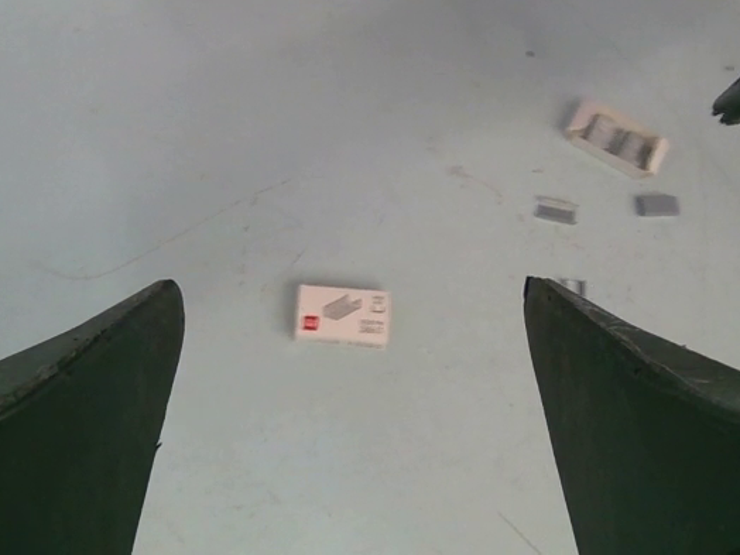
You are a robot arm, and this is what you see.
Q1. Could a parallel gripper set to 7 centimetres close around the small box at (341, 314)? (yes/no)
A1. Yes.

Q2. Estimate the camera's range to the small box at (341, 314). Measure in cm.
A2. Roughly 35.8 centimetres.

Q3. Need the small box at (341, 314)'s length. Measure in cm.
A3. Roughly 5.4 centimetres.

